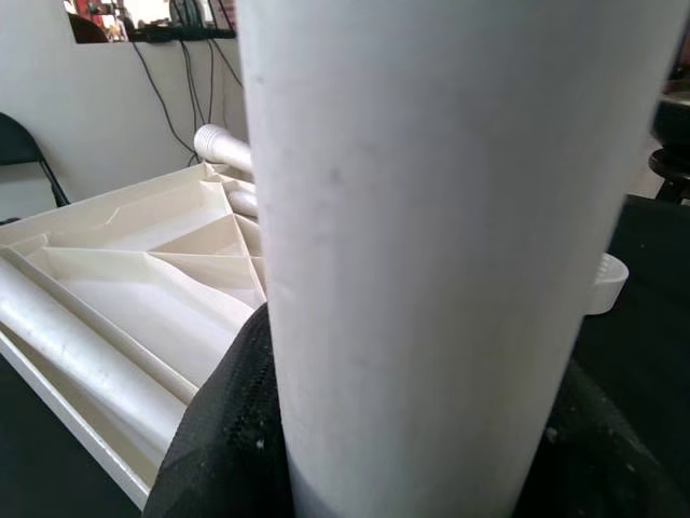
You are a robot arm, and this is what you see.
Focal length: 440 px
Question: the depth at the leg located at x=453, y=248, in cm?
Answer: 4.7 centimetres.

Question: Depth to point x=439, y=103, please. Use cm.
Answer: 4.1 centimetres.

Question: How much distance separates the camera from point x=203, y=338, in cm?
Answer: 26.7 centimetres.

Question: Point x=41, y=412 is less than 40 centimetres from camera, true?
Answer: Yes.

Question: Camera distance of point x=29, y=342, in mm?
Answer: 238 millimetres.

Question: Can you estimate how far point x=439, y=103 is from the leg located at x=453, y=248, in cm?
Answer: 1.5 centimetres.

